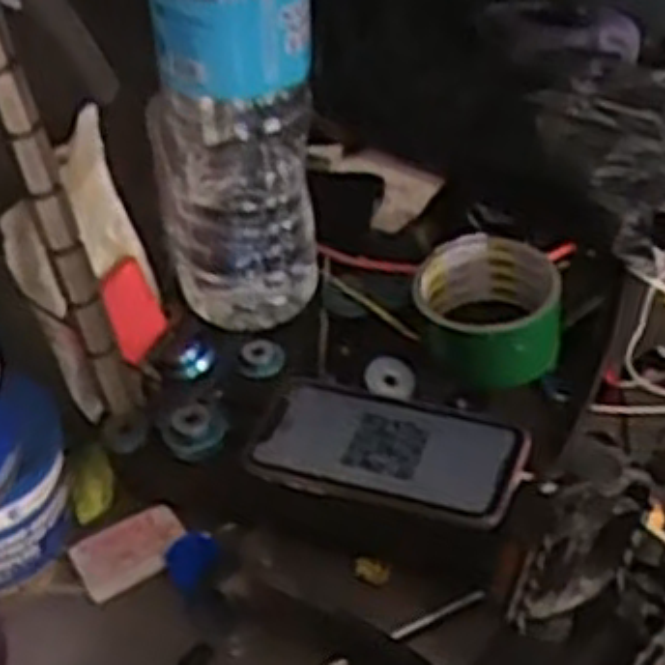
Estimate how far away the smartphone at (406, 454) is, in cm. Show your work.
Opposite edges: (261, 425), (520, 482)
Physical size across the view ≈ 15.1 cm
Size in the image = √((520 - 261)² + (482 - 425)²) = 265 px
Focal length ≈ 1240 px
Distance = focal length × physical size / size in the image = 1240 × 15.1 / 265 = 70.7 cm
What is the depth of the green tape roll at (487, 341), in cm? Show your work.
Opposite edges: (486, 233), (486, 389)
Physical size across the view ≈ 9.5 cm
Size in the image = 389 - 233 = 156 px
Distance = focal length × physical size / size in the image = 1240 × 9.5 / 156 = 75.5 cm
